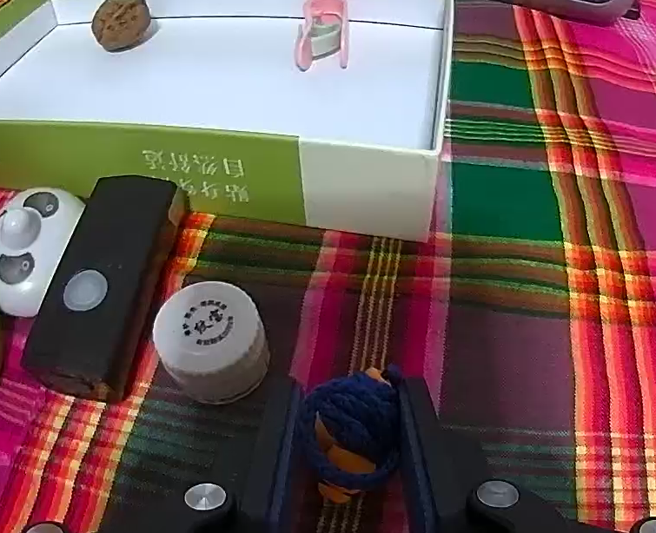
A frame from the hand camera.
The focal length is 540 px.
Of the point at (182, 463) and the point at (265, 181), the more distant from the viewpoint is the point at (265, 181).
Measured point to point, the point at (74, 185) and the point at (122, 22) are 11.3 centimeters apart.
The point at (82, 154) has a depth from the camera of 15.9 centimeters.
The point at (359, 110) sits 20.4 centimeters from the camera.
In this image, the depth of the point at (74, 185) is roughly 17.1 centimeters.
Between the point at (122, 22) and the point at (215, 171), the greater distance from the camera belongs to the point at (122, 22).
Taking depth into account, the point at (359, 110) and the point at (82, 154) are 10.6 centimeters apart.
